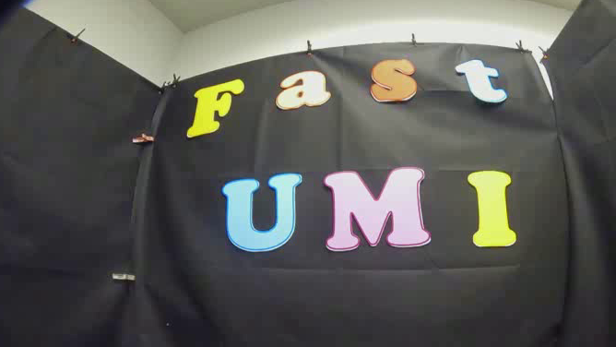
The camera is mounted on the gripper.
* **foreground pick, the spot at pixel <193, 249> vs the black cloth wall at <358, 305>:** The black cloth wall at <358, 305>.
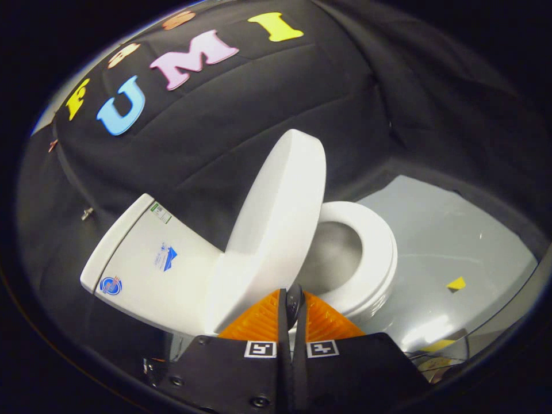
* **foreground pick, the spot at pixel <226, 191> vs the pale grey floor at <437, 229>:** The pale grey floor at <437, 229>.
